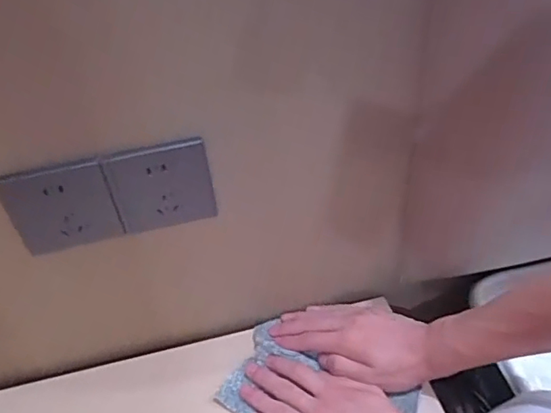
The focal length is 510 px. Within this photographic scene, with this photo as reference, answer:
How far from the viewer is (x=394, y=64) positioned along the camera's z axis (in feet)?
1.58

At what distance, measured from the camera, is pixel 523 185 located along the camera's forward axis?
21.29 inches

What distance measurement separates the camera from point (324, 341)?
0.54 meters

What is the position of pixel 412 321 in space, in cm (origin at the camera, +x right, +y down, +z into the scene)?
(15.5, 13.1, 58.3)

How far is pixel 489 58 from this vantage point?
445 millimetres

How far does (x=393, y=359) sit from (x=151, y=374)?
0.26m

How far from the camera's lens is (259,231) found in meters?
0.64

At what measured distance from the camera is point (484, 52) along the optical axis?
0.44 m

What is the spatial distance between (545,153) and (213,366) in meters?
0.41

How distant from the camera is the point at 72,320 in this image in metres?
0.58

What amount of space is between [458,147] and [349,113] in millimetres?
118

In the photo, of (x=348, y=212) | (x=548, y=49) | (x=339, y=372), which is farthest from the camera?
(x=348, y=212)

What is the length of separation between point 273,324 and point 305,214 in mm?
137

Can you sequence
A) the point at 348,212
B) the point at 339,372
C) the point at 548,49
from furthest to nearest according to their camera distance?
the point at 348,212, the point at 339,372, the point at 548,49

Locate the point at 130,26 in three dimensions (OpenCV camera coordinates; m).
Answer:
(-0.150, -0.186, 0.525)

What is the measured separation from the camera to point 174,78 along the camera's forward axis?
55.3cm

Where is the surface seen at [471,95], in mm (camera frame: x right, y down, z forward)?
(185, -105, 484)

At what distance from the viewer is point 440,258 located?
0.62 metres

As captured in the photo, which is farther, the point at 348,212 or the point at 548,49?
the point at 348,212

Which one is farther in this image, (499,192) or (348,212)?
(348,212)

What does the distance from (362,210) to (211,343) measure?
0.776 feet

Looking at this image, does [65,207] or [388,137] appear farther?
[388,137]

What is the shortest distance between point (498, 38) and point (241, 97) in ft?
0.84
